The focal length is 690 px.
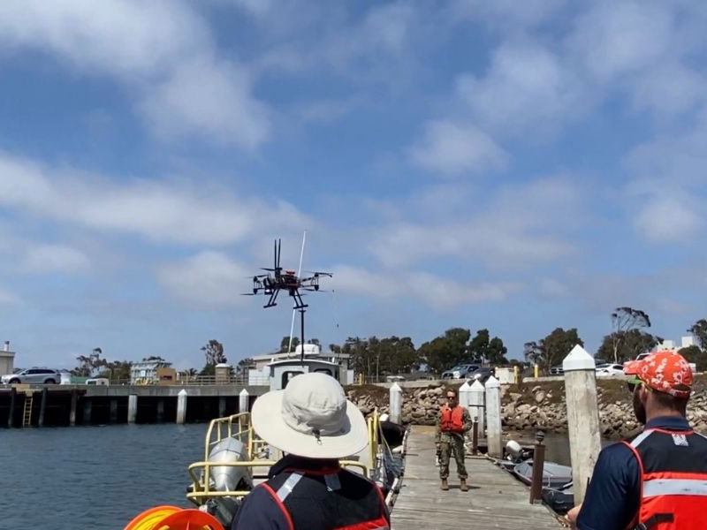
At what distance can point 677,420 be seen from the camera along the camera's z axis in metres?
3.08

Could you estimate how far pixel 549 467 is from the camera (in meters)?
17.2

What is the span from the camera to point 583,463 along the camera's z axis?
1092 centimetres

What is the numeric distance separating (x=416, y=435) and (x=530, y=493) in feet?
45.6

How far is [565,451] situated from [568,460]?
10.2 feet

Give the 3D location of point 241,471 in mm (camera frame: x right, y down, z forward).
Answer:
(-1896, 3500, 11758)

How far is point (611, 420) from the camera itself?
126 ft

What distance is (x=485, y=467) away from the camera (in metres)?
17.1

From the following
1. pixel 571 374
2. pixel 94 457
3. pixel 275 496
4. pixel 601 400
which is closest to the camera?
pixel 275 496

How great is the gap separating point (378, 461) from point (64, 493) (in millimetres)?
11649

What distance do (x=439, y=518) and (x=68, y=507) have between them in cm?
1230

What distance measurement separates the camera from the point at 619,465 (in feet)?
9.50

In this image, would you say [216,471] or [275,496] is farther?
[216,471]

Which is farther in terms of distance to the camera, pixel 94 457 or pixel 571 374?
pixel 94 457

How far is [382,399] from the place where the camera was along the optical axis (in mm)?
48000

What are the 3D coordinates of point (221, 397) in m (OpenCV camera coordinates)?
(-10.49, 10.56, 55.03)

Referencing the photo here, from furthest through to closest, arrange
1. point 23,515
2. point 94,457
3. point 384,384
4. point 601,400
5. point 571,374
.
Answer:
point 384,384 → point 601,400 → point 94,457 → point 23,515 → point 571,374

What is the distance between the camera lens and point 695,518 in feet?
9.59

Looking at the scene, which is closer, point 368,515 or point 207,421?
point 368,515

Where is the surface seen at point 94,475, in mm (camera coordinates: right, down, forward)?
(-9284, 7544, 24812)

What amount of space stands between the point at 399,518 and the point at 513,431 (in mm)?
31283

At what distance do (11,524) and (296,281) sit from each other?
50.8ft

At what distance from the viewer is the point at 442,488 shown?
44.8 feet
